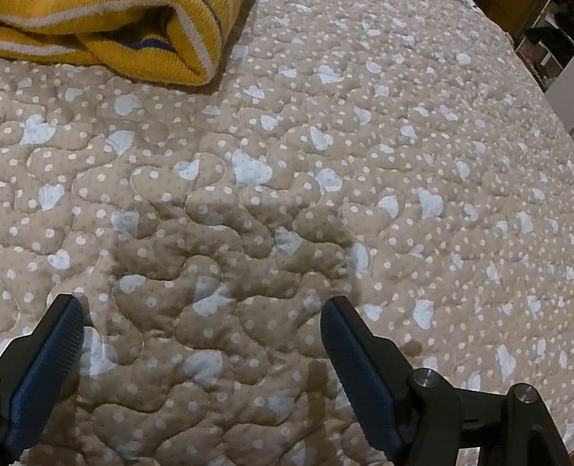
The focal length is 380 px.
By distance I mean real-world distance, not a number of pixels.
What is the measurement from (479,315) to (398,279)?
5.6 cm

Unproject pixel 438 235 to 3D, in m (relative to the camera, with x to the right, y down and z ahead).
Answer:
(0.080, 0.003, 0.187)

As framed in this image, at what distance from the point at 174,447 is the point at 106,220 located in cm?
8.7

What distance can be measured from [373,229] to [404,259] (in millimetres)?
21

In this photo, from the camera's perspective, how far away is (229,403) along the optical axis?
0.398 ft

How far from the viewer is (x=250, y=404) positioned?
4.87 inches

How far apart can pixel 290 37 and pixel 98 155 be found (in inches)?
6.19

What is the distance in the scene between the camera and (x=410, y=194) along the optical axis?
19.1 cm

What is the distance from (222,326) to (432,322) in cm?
9.6

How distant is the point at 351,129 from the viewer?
0.665ft

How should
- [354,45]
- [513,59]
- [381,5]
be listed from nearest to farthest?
[354,45] → [381,5] → [513,59]

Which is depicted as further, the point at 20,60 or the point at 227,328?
the point at 20,60

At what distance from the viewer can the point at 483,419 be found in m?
0.07

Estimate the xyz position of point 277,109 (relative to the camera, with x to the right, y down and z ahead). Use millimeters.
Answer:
(-4, -63, 189)

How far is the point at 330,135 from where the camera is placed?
19.3 cm

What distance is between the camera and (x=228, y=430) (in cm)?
11.8

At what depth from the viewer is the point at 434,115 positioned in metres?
0.24

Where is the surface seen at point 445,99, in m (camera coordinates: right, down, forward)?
(0.127, -0.097, 0.262)

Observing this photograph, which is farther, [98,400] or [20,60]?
[20,60]

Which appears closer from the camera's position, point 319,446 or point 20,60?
point 319,446

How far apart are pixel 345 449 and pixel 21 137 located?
187mm

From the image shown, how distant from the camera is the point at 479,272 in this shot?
7.35 inches

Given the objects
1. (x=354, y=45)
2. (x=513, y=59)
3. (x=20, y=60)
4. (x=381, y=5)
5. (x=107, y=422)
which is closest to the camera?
(x=107, y=422)
